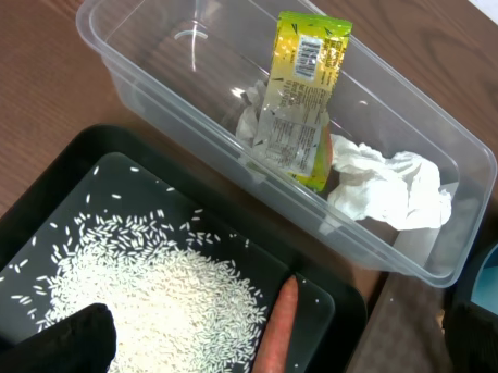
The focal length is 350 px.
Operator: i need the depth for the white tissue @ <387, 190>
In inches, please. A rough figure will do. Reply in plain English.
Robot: Close to 12 inches.
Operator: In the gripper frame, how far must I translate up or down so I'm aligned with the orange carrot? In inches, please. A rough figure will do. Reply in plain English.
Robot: Just 7 inches down.
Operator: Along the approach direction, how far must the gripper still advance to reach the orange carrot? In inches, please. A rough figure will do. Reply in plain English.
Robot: 5 inches more.
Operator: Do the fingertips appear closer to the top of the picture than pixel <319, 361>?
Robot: Yes.
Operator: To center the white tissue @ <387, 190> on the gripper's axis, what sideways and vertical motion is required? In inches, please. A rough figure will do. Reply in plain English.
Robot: It's 4 inches right and 2 inches down in the gripper's frame.
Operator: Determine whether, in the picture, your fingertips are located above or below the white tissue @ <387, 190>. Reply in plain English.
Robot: The fingertips appear below the white tissue @ <387, 190> in the picture.
